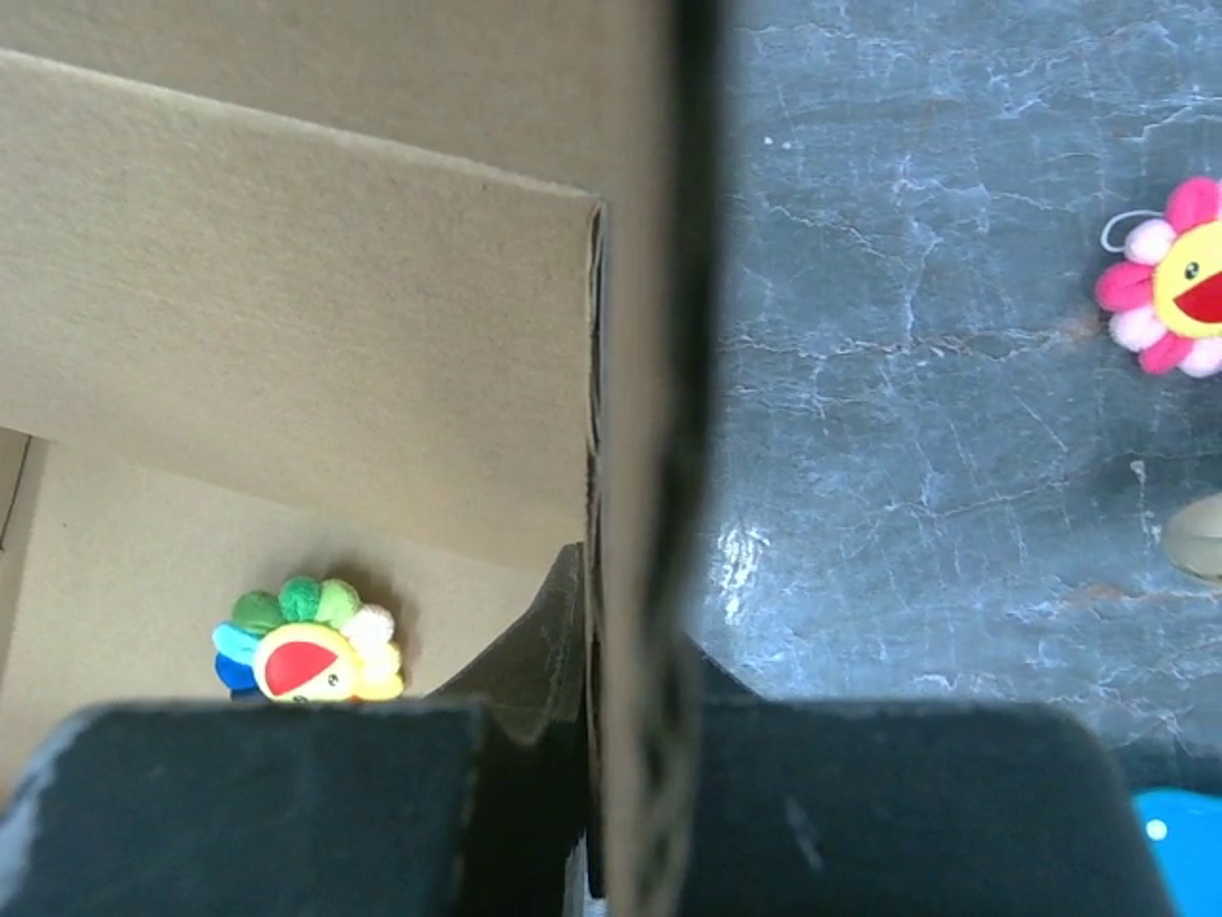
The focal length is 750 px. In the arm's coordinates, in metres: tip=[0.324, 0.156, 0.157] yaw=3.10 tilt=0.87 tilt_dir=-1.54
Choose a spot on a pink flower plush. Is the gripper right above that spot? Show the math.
Pink flower plush: pixel (1159, 295)
Where the gripper would land: (631, 513)
Error right in the image ≈ 0.185 m
Error up in the image ≈ 0.076 m
Image right, in the arm's axes = (cos(yaw), sin(yaw)) = (cos(3.10), sin(3.10)) = (-0.999, 0.042)
Image up, in the arm's axes = (-sin(yaw), cos(yaw)) = (-0.042, -0.999)
Move = error right · image right + error up · image up = 0.185 · (-0.999, 0.042) + 0.076 · (-0.042, -0.999) = (-0.188, -0.068) m
New position = tip + move = (0.324, 0.156) + (-0.188, -0.068) = (0.136, 0.088) m
Length of the move = √((-0.188)² + (-0.068)²) = 0.200 m
Lined up (within 0.02 m)? 0.200 ≥ 0.02, so no
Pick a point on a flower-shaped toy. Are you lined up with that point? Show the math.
Flower-shaped toy: pixel (308, 644)
Where the gripper would land: (631, 513)
Error right in the image ≈ -0.120 m
Error up in the image ≈ -0.047 m
Image right, in the arm's axes = (cos(yaw), sin(yaw)) = (cos(3.10), sin(3.10)) = (-0.999, 0.042)
Image up, in the arm's axes = (-sin(yaw), cos(yaw)) = (-0.042, -0.999)
Move = error right · image right + error up · image up = -0.120 · (-0.999, 0.042) + (-0.047) · (-0.042, -0.999) = (0.122, 0.042) m
New position = tip + move = (0.324, 0.156) + (0.122, 0.042) = (0.446, 0.198) m
Length of the move = √(0.122² + 0.042²) = 0.129 m
Lined up (within 0.02 m)? 0.129 ≥ 0.02, so no
